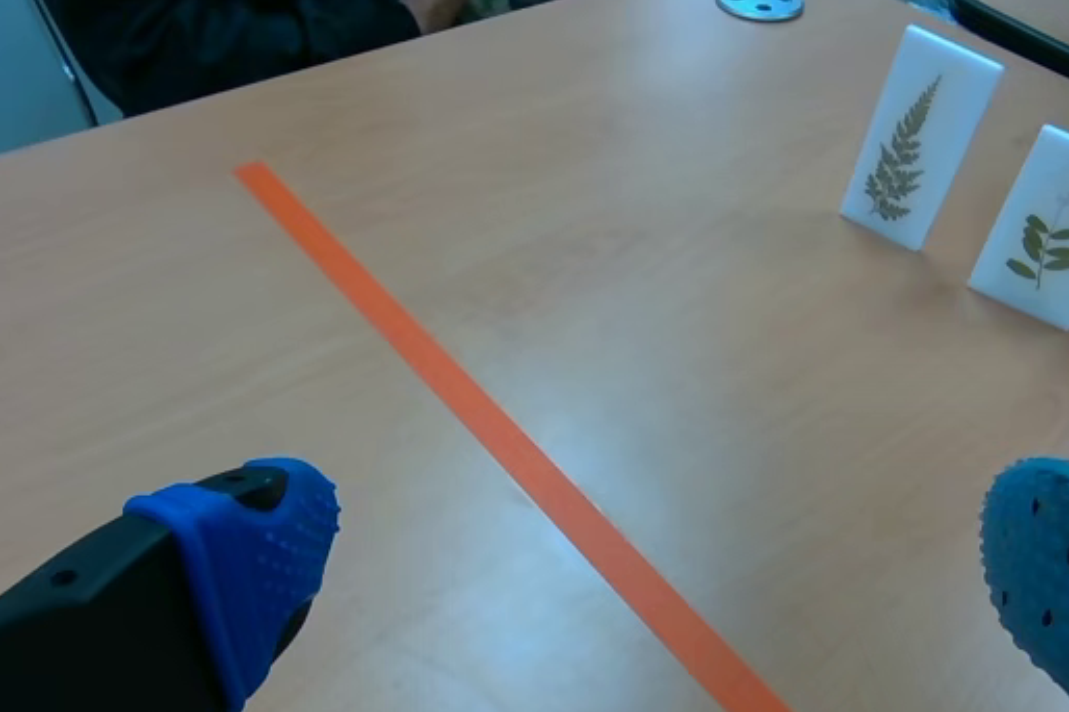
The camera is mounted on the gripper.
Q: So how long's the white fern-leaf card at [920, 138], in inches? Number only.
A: 4.4
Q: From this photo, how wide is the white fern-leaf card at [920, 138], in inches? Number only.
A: 2.2
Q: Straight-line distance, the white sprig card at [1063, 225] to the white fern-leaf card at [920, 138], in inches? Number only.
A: 3.6
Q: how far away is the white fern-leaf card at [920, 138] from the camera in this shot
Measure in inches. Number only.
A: 17.9
